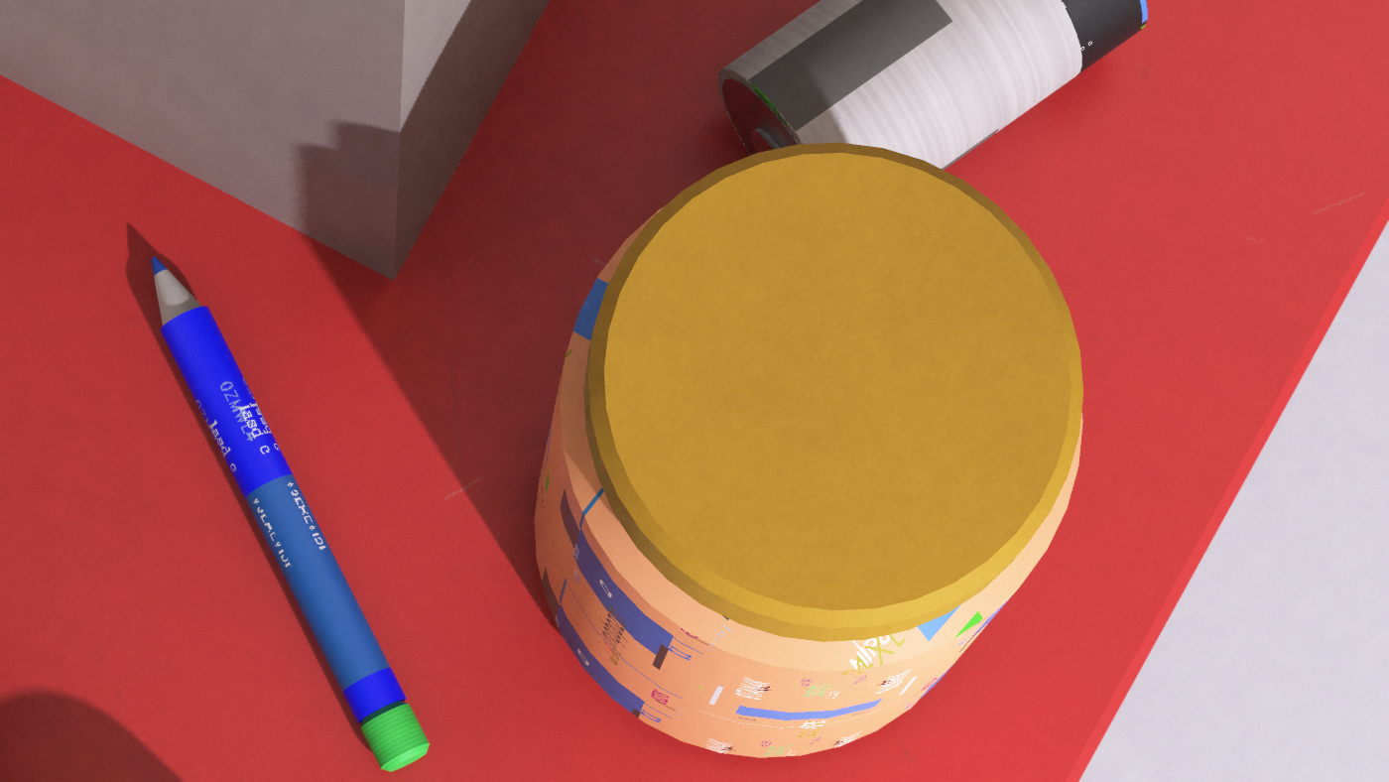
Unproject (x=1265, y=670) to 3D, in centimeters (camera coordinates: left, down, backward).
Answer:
(-17.6, 8.6, -133.7)

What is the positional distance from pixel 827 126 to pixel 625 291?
3.85 inches

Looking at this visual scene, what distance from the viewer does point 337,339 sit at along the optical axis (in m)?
0.684

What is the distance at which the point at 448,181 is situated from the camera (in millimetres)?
691

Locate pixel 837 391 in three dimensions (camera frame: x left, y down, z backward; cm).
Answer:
(-1.9, 0.0, -57.4)

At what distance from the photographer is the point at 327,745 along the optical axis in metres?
0.670

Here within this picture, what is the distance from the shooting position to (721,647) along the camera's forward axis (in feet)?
1.921

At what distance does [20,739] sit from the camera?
0.667 meters

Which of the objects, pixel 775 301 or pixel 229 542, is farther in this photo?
pixel 229 542

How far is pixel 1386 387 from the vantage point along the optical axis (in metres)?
1.360

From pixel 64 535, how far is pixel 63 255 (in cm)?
4.5

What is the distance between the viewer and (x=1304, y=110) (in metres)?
0.705

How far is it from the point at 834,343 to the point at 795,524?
2.5 centimetres

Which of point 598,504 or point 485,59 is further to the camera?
point 485,59

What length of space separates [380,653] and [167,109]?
0.293ft

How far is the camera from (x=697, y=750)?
2.213 feet
